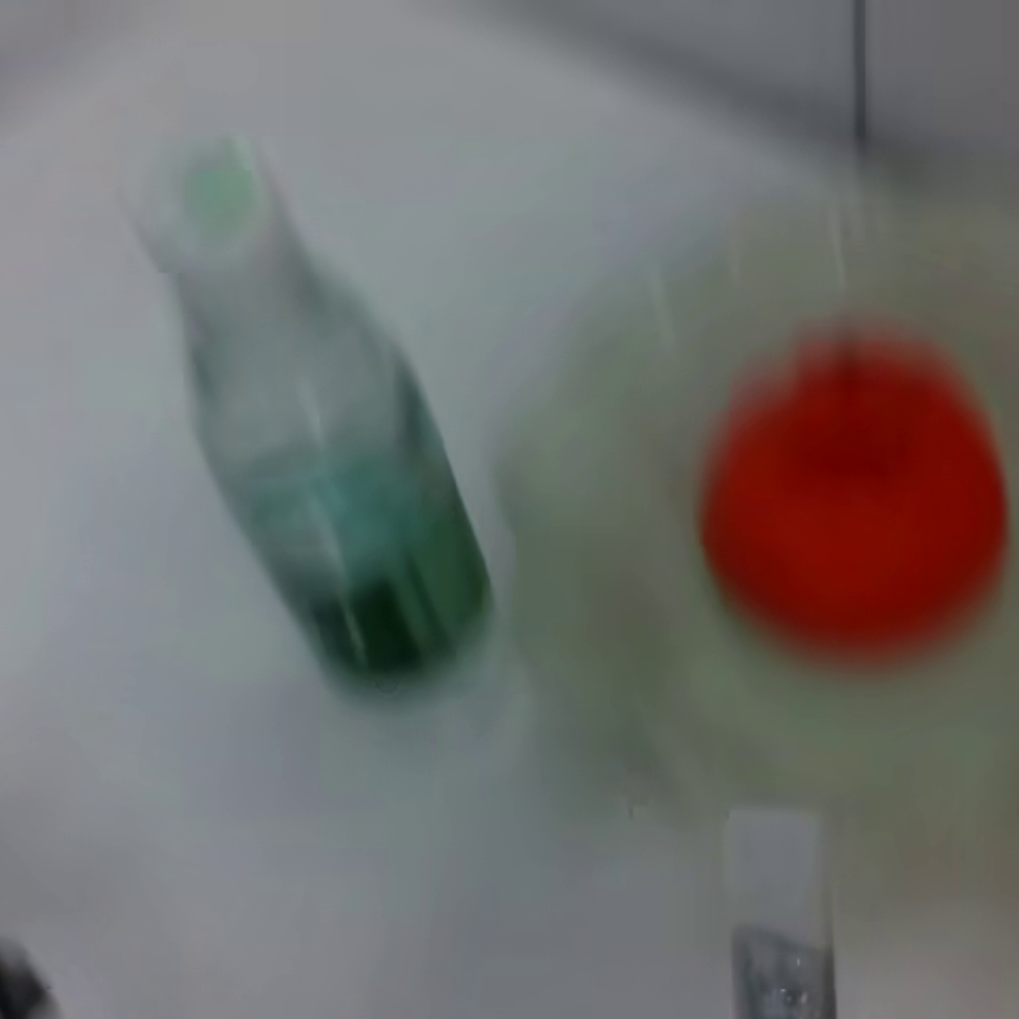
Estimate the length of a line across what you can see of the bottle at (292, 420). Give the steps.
Actual size: about 5.6 cm
Endpoints: (209, 462), (406, 364)
Size in the image = sqrt((406 - 209)^2 + (462 - 364)^2) = 220 px
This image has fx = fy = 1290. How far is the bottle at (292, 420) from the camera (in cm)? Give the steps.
Distance from the camera = focal length * actual size / size in the image = 1290 * 5.6 / 220 = 32.8 cm
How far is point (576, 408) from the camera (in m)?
0.42
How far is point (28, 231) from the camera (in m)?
0.60
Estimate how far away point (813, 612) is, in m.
0.37
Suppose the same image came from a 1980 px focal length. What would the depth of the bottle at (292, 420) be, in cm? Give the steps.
Distance from the camera = focal length * actual size / size in the image = 1980 * 5.6 / 220 = 50.4 cm
